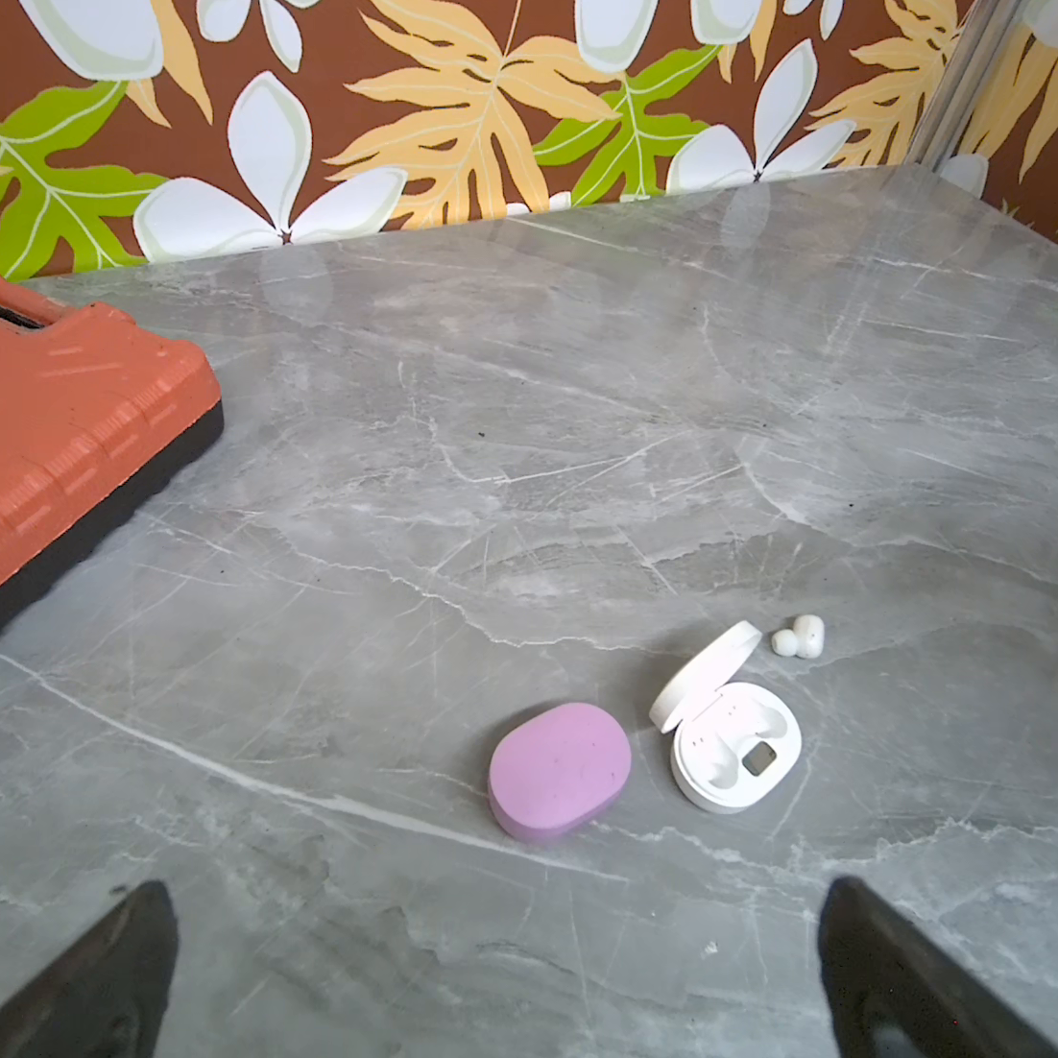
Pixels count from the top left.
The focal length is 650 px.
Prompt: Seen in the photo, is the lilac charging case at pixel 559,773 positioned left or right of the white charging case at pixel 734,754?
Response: Left

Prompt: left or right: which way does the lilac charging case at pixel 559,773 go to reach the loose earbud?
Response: Right

